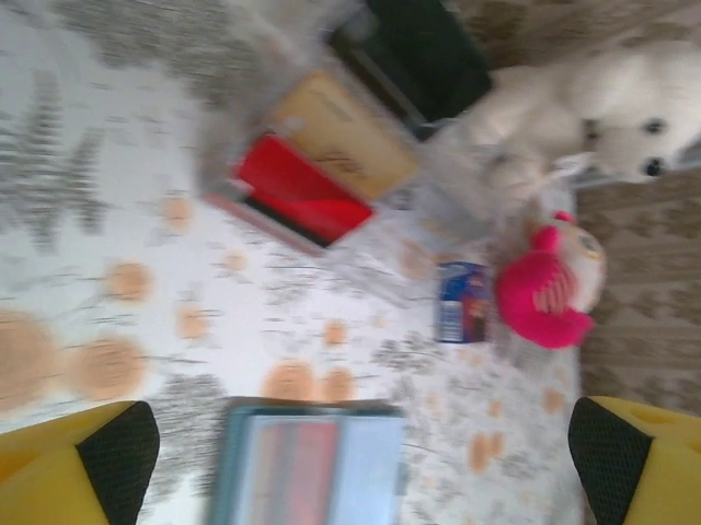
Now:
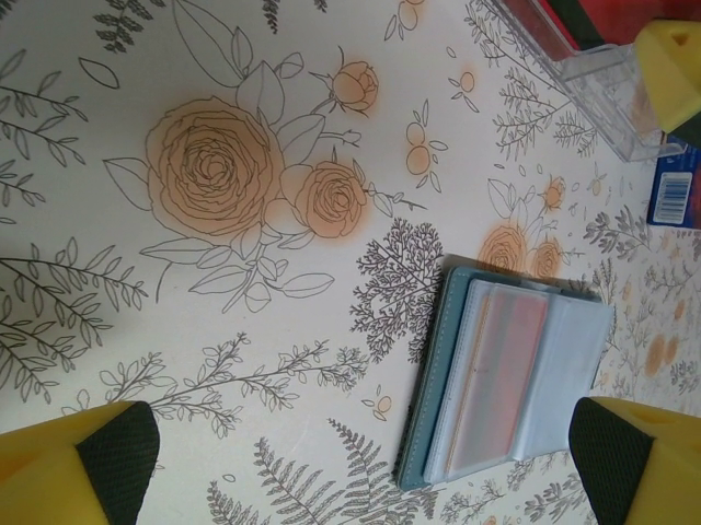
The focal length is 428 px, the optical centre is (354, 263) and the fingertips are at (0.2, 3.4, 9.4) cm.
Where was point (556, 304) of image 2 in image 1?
[346, 424]
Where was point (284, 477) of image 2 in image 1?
out of view
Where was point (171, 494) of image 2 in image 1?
out of view
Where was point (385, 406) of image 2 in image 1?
out of view
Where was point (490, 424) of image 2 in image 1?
out of view
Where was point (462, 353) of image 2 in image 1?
[246, 482]
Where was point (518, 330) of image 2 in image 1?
[307, 453]
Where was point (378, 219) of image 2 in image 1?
[154, 378]
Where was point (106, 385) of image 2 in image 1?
out of view
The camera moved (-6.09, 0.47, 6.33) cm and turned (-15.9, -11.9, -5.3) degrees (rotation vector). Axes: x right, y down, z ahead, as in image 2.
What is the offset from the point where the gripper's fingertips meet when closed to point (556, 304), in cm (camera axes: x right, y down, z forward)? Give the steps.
Same point in image 1: (346, 424)
Lens distortion: small
Corrected for the turn = (346, 424) rotated by (15.9, 11.9, 5.3) degrees = (425, 302)
Shift in x = 425 − 556 = -131 px
Pixels from centre = 425 − 354 = 71 px
Depth = (focal length × move right − pixels from centre × move ahead) / shift = (428 × (-6.09) − 71 × 6.33) / (-131) = (-2606.52 − 449.43) / (-131) = -3055.95 / (-131) = 23.3 cm
Right of the camera ≈ 11.2 cm
Down from the camera ≈ 2.3 cm
From the fingertips = (right, down, depth) − fingertips = (11.2, 2.3, 23.3) − (0.2, 3.4, 9.4) = (11.0, -1.1, 13.9) cm
Between the fingers? no
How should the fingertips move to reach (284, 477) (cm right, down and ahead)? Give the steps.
Same point in image 1: out of view, so can't triangulate
Estimated depth ≈ 15.6 cm
Right of the camera = (x − centre x) × depth / focal length = (284 − 354) × 15.6 / 428 = -2.6 cm
Down from the camera = (y − centre y) × depth / focal length = (477 − 263) × 15.6 / 428 = 7.8 cm
From the fingertips = (right, down, depth) − fingertips = (-2.6, 7.8, 15.6) − (0.2, 3.4, 9.4) = (-2.8, 4.4, 6.2) cm
Between the fingers? no
